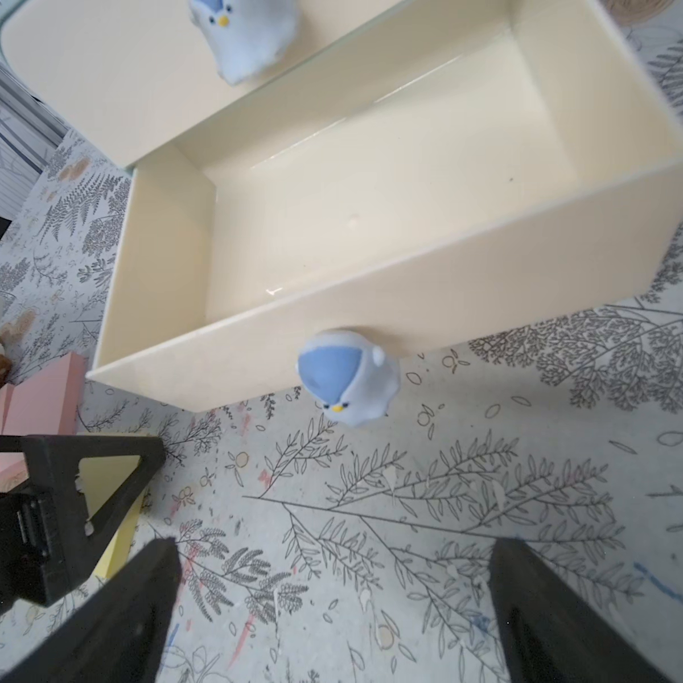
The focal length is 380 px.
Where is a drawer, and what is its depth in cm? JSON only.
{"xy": [443, 188], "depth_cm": 15.2}
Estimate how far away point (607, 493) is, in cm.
13.9
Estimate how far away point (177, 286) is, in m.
0.175
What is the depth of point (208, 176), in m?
0.215
